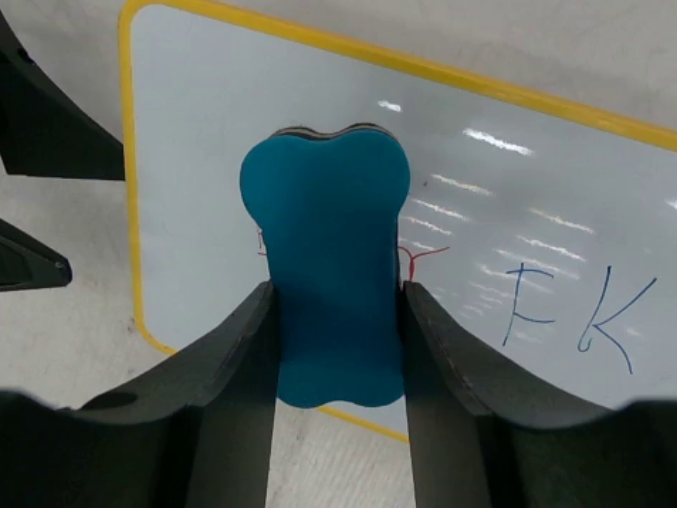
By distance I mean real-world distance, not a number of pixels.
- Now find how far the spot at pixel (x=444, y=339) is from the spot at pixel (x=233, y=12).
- 16.2 centimeters
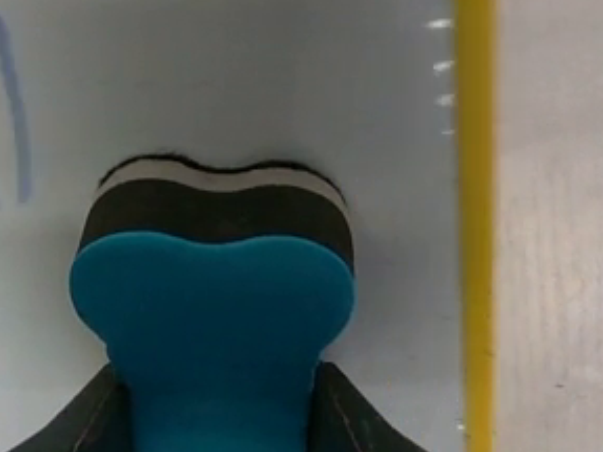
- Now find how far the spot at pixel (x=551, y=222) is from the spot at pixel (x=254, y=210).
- 11.5 centimeters
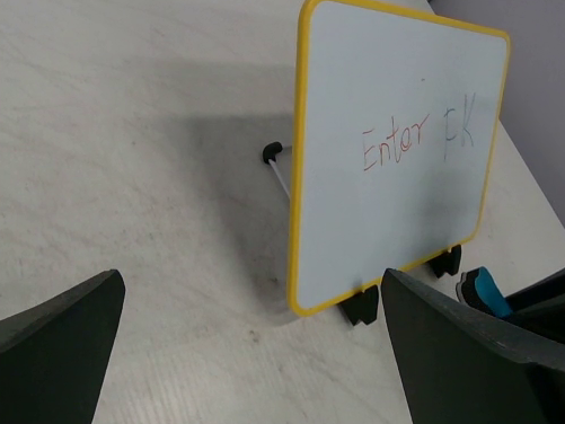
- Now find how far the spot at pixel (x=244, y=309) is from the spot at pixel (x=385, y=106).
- 17.7 centimeters
